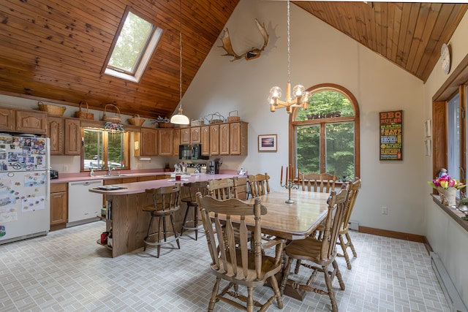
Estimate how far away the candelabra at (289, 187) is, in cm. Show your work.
Edges: (286, 177), (293, 203)
True span ≈ 31.6 cm
Span in pixels = √((293 − 286)² + (203 − 177)²) = 27 px
Focal length ≈ 230 px
Depth = focal length × true span ÷ span in pixels = 230 × 31.6 ÷ 27 = 269.2 cm
